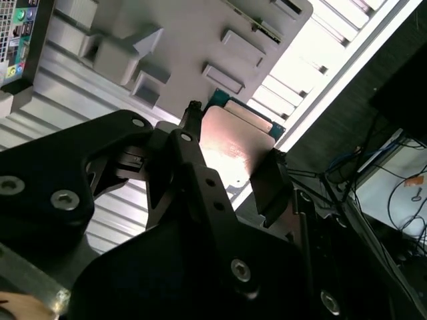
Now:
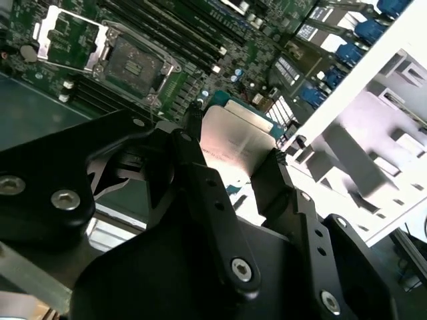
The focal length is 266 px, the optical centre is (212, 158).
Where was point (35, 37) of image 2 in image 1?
out of view
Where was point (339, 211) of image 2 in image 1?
hidden
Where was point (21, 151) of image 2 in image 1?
on the gripper
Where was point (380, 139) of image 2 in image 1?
[209, 44]
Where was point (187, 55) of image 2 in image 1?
out of view
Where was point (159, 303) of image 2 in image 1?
on the gripper
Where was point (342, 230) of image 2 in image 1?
on the gripper
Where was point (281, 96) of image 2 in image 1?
out of view
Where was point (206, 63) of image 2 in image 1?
out of view
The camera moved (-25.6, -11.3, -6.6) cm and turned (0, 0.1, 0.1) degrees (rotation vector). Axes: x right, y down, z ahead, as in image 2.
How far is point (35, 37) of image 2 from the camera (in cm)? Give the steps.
Match in image 1: out of view, so can't triangulate
Depth ≈ 26.2 cm
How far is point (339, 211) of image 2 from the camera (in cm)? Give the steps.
Match in image 1: hidden, so can't triangulate
Depth ≈ 48.2 cm
